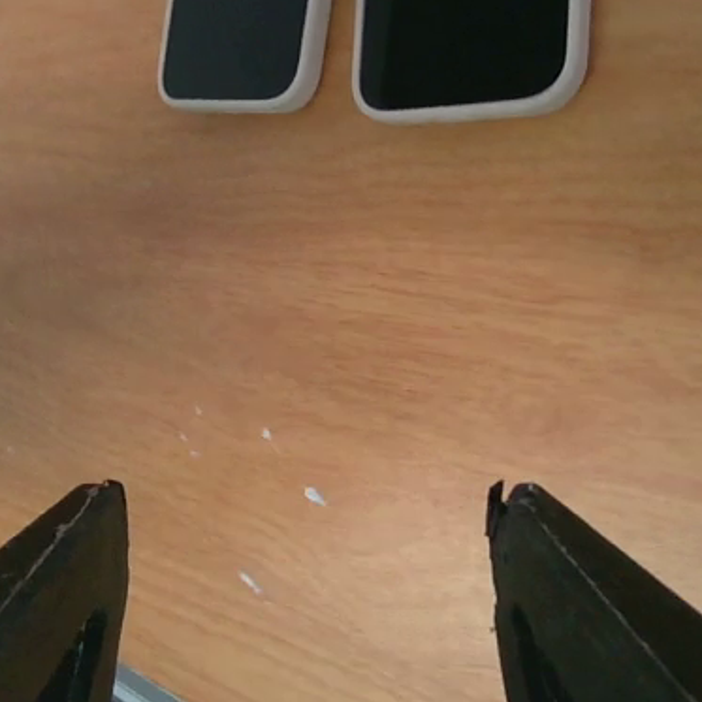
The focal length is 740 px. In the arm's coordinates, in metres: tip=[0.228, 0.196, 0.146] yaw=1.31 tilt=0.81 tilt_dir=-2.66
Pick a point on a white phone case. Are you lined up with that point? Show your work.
White phone case: pixel (561, 91)
Going straight down, the gripper lands at: (597, 427)
Gap right in the picture ≈ -0.002 m
Gap up in the picture ≈ 0.094 m
Picture right, in the arm's axes = (cos(yaw), sin(yaw)) = (cos(1.31), sin(1.31)) = (0.258, 0.966)
Picture up, in the arm's axes = (-sin(yaw), cos(yaw)) = (-0.966, 0.258)
Move = gap right · picture right + gap up · picture up = -0.002 · (0.258, 0.966) + 0.094 · (-0.966, 0.258) = (-0.091, 0.022) m
Goal = tip + move = (0.228, 0.196) + (-0.091, 0.022) = (0.137, 0.218) m
Distance to move = √((-0.091)² + 0.022²) = 0.094 m
Lined up (within 0.02 m)? 0.094 ≥ 0.02, so no
